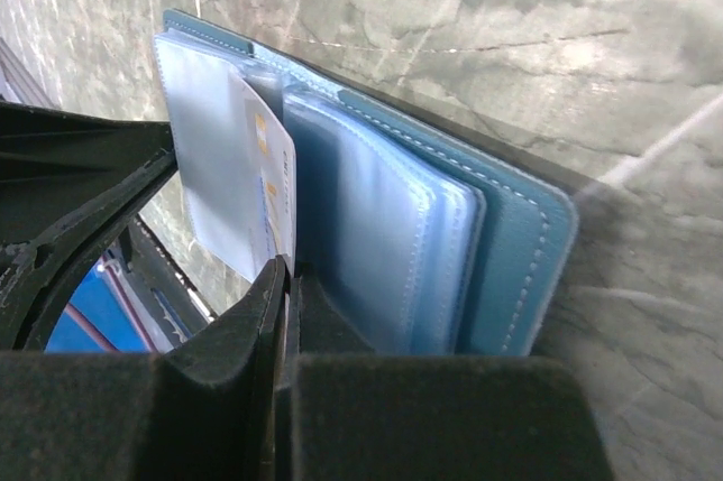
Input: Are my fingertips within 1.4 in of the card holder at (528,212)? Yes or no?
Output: no
